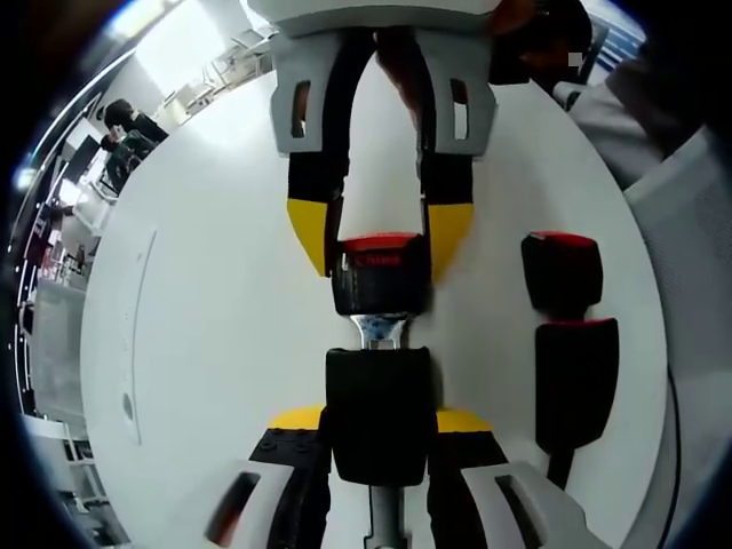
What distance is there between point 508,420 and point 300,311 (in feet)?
0.483

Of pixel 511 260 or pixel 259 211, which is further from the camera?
pixel 259 211

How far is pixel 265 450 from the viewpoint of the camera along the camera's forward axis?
0.061m

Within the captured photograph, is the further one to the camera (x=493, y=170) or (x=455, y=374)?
(x=493, y=170)

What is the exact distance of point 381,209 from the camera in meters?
0.162

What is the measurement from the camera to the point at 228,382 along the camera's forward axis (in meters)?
0.149

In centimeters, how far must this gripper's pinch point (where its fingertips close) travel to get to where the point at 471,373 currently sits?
5.2

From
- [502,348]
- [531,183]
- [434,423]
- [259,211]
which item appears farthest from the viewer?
[259,211]

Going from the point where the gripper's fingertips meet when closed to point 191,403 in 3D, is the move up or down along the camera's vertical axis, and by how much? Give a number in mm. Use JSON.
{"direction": "down", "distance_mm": 42}

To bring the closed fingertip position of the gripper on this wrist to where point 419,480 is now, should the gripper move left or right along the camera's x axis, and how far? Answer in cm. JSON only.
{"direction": "right", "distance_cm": 1.8}

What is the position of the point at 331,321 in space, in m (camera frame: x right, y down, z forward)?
(-0.028, 0.020, 0.147)

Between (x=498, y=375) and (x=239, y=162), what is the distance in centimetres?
31.6

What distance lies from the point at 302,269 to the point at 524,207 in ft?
0.540

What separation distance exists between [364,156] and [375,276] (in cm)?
12.0

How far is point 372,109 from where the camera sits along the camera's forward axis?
7.92 inches

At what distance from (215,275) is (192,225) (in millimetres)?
92

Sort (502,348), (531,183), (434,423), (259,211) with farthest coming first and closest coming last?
(259,211) → (531,183) → (502,348) → (434,423)

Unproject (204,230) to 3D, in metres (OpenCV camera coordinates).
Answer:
(-0.178, -0.061, 0.199)

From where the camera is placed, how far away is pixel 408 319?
0.134 meters

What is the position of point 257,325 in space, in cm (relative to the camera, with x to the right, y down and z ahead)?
(-8.4, 2.5, 15.6)

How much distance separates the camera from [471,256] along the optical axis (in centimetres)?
14.2

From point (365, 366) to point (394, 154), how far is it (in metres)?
0.162

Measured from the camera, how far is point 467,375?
4.88 inches

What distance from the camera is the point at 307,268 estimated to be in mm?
161

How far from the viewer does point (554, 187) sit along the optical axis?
0.144 metres

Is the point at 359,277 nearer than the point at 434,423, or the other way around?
the point at 434,423

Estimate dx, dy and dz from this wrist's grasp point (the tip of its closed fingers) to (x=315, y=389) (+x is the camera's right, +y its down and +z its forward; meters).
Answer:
(-0.041, 0.003, 0.022)
